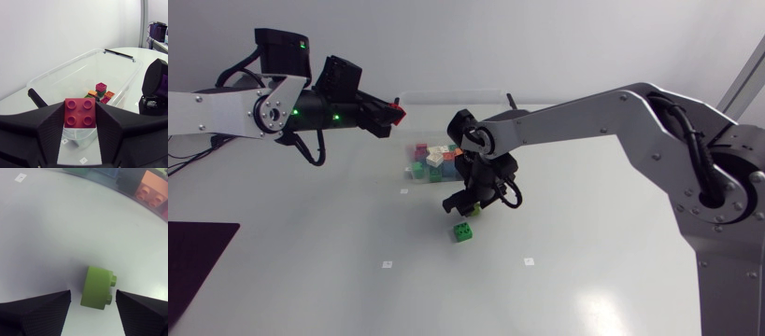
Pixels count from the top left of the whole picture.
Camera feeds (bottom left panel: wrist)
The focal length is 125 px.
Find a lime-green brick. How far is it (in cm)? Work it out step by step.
Location: (97, 287)
Opposite edges: (84, 285), (110, 291)
Apparent size = √((110 - 84)² + (291 - 285)²) = 27 px
Real size ≈ 2.1 cm
Distance from the camera = focal length · real size / apparent size = 125 · 2.1 / 27 = 9.7 cm
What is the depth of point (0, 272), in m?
0.123
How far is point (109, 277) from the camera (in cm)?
9.4
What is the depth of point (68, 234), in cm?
12.5
